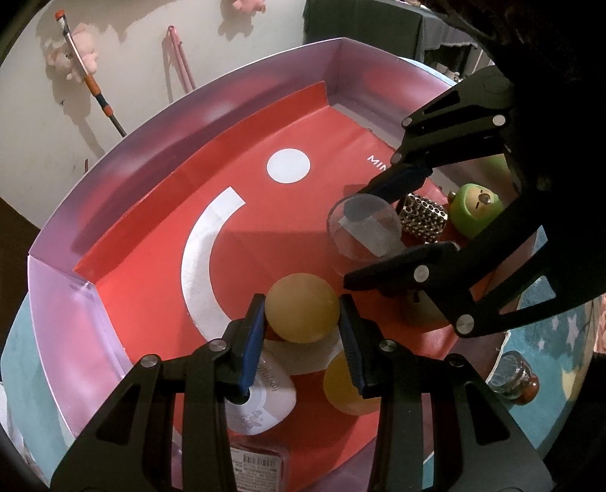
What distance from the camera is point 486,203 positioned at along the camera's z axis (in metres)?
0.116

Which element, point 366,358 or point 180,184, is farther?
point 180,184

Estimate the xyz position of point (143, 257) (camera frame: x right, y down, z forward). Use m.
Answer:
(-0.113, 0.011, 0.140)

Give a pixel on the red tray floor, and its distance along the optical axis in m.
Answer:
(151,272), 0.136 m

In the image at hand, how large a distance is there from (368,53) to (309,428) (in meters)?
0.276

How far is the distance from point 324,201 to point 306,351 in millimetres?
96

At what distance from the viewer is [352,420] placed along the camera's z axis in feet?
0.326

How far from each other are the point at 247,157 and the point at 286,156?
0.030 metres

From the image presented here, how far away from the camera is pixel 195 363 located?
2.53 inches

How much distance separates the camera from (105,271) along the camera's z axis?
5.12 inches

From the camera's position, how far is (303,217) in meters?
0.153

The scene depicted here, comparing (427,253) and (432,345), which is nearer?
(427,253)

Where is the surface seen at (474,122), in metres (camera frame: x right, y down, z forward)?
(0.083, -0.057, 0.077)

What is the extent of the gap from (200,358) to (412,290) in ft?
0.287

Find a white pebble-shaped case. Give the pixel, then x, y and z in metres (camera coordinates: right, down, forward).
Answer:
(264, 401), at (-0.017, 0.073, 0.088)

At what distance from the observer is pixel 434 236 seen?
0.124 m

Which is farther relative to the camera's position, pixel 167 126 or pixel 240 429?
pixel 167 126

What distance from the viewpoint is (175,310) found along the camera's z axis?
12.8cm

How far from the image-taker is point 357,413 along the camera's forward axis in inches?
3.51
